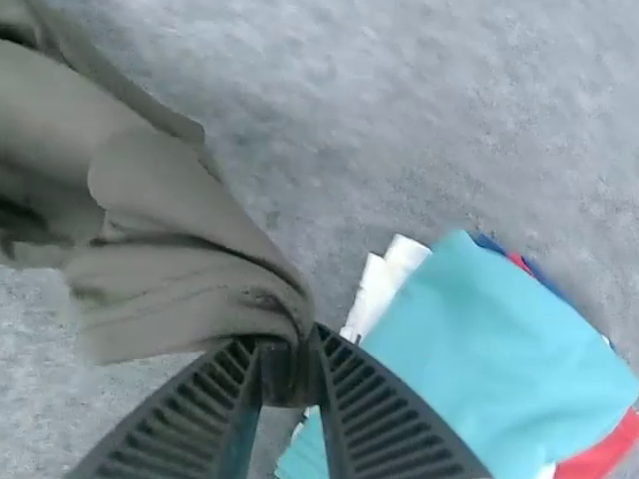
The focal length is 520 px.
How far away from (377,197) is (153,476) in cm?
26.9

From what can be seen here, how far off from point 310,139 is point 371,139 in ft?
0.133

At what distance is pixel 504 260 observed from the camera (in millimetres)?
287

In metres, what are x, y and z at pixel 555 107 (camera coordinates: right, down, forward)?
(0.167, -0.093, 0.376)

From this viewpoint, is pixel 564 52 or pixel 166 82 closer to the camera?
pixel 166 82

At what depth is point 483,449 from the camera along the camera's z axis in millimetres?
285

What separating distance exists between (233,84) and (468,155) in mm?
161

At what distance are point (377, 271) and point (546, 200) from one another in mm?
142

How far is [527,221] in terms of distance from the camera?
36.5 cm

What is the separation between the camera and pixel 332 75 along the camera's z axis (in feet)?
1.083

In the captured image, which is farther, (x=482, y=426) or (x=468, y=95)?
(x=468, y=95)

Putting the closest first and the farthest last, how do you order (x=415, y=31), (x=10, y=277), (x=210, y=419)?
(x=210, y=419) < (x=10, y=277) < (x=415, y=31)

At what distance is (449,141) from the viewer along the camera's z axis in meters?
0.350

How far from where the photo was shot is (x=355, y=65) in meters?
0.335

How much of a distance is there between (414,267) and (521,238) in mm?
103

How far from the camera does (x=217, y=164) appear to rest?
29.9 cm

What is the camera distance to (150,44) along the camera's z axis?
0.988 ft

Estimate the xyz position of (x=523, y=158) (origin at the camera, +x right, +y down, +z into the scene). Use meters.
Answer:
(0.141, -0.056, 0.366)

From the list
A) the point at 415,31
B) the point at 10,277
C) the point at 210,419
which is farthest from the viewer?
the point at 415,31

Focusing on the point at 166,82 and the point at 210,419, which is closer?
the point at 210,419

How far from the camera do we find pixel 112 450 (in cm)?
8.3

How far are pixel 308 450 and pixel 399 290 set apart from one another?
3.82 inches

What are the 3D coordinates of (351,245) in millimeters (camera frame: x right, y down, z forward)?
(20, 4, 326)
